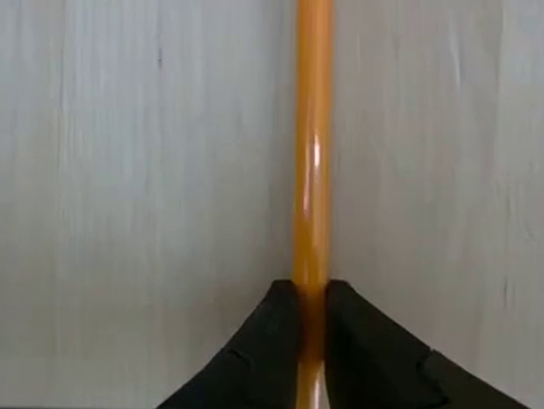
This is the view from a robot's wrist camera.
Input: Is the orange pencil at x=309, y=139 more distant from the camera than 21 cm? Answer yes or no.
Output: No.
Input: Camera-to-pixel x=519, y=364 range (cm)? Tell me briefly.
Output: Depth: 9.7 cm.
Input: Which of pixel x=328, y=256 or pixel x=365, y=400 is the shorter distance from the camera? Tell me briefly.
Output: Pixel x=365, y=400 is in front.
Input: In this picture, how far from the camera is pixel x=192, y=166 (cm)? Tell me briefly.
Output: Around 9.4 cm.
Input: what's the real distance the orange pencil at x=309, y=139 to pixel x=328, y=256
Answer in cm. Tell me briefly.
Output: Approximately 2.2 cm.
Input: I'd like the distance from the camera to pixel x=170, y=110. Answer in cm. Tell me briefly.
Output: Depth: 9.3 cm.
Input: Determine the distance from pixel x=519, y=364 to pixel x=281, y=88. Answer in cm. Tell me briefly.
Output: roughly 6.9 cm
Input: Find the depth of pixel x=148, y=380. Answer in cm. Tell me briefly.
Output: The camera is 9.6 cm from pixel x=148, y=380.
